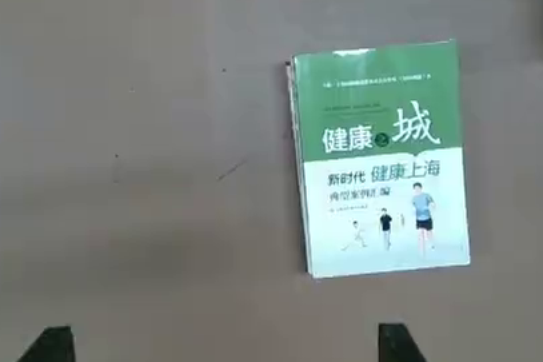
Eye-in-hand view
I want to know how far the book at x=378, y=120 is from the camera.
545mm
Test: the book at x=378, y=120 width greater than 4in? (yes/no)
yes
